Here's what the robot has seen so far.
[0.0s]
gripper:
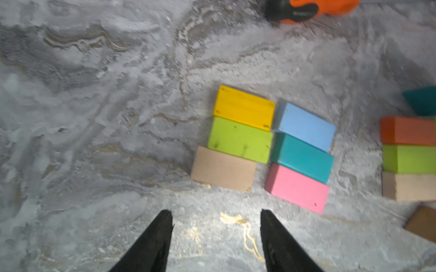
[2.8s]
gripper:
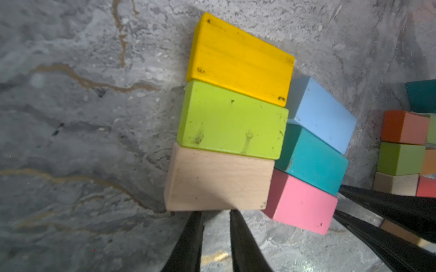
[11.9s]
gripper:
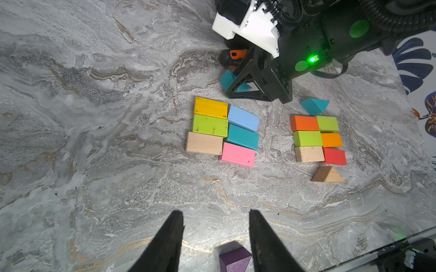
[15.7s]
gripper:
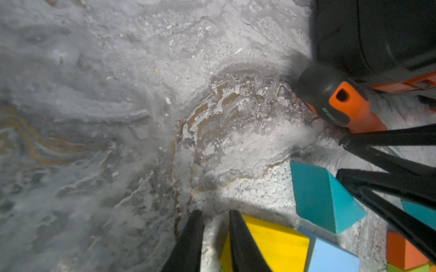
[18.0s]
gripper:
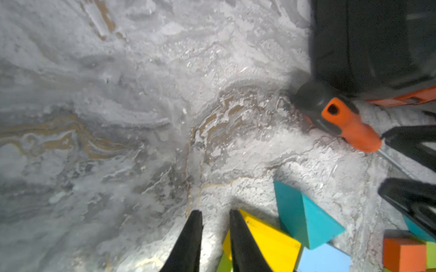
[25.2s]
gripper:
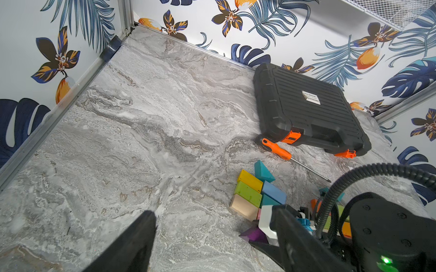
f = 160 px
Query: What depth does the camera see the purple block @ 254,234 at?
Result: 327 mm
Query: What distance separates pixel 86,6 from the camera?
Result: 381 mm
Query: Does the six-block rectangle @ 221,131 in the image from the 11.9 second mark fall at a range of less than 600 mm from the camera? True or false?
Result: true
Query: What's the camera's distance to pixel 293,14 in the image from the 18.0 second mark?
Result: 155 mm
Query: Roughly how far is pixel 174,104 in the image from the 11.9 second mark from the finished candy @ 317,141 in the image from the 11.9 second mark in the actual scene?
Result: 298 mm
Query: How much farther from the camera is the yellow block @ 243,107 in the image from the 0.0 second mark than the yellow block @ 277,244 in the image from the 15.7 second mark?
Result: 53 mm
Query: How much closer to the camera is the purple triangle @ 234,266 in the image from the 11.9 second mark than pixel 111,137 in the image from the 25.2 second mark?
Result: 119 mm
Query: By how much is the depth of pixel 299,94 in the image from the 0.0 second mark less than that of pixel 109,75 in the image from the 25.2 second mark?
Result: 242 mm
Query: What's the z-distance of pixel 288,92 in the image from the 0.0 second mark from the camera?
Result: 183 mm
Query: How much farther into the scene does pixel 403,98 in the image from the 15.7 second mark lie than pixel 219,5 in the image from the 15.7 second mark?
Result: 110 mm
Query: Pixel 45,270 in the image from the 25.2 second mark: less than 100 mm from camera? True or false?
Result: false
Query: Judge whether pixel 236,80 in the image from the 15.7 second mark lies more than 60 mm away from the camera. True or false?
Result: true
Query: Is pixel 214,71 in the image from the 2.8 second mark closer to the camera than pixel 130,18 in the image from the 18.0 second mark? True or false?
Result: true
